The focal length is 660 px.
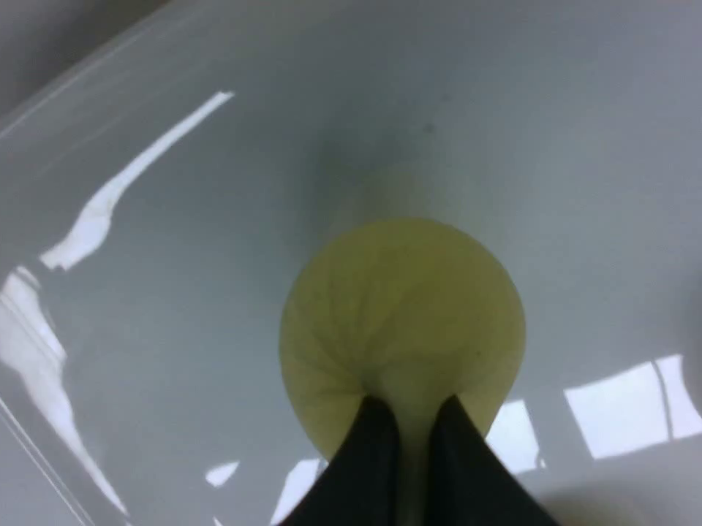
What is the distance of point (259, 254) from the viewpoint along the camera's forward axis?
157 millimetres

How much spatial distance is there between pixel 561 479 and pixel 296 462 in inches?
2.70

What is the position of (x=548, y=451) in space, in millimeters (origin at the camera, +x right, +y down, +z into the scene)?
(50, 48, 165)

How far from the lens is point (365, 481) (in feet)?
0.280

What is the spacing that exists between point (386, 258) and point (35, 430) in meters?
0.119

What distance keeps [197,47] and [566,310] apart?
0.330 ft

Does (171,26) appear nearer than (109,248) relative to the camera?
Yes

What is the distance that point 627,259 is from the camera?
15.0 cm

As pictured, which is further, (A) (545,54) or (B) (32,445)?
(B) (32,445)

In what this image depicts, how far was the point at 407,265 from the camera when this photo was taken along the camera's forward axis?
0.396ft

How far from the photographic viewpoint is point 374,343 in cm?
11.5

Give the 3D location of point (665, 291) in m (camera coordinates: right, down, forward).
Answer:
(0.073, 0.007, 0.151)

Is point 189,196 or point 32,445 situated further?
point 32,445

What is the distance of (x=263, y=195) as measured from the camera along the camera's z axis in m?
0.152

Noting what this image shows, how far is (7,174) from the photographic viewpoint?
150 mm

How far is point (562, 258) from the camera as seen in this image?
15.1cm

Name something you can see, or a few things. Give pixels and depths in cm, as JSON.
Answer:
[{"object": "plate", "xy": [164, 291], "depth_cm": 16.2}]
